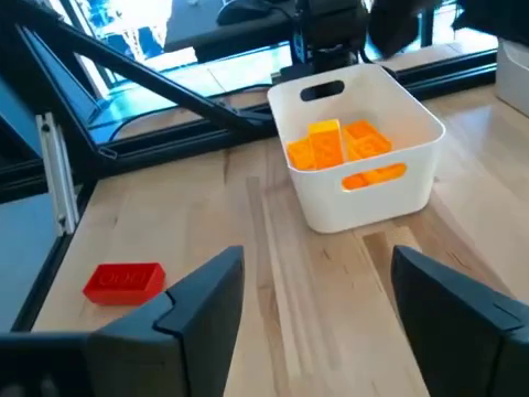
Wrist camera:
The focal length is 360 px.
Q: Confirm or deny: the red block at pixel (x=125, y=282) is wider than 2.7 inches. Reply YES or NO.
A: NO.
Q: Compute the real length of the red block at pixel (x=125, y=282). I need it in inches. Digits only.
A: 2.7
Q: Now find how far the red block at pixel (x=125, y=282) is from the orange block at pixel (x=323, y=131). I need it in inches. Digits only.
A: 9.3
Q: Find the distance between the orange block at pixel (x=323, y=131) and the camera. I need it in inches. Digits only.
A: 14.3
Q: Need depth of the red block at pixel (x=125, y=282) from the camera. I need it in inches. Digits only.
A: 12.5
